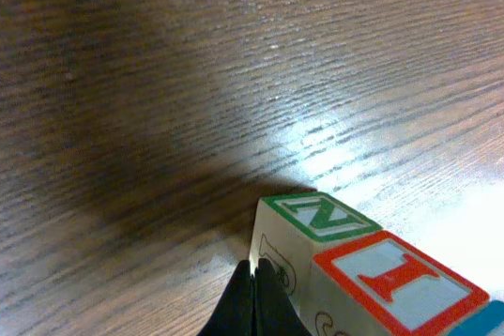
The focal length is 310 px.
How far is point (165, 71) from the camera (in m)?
0.08
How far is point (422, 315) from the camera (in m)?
0.06
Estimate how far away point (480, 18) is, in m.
0.14
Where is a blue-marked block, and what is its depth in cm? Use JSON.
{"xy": [498, 321], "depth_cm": 6.2}
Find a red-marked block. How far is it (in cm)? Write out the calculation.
Pixel: (386, 292)
Endpoints: (310, 284), (469, 282)
Size in the image = sqrt((469 - 310)^2 + (284 - 282)^2) = 159 px
Physical size ≈ 3.8 cm
Distance from the camera = focal length * physical size / size in the image = 310 * 3.8 / 159 = 7.4 cm
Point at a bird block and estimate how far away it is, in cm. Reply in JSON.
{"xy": [305, 222], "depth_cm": 9.2}
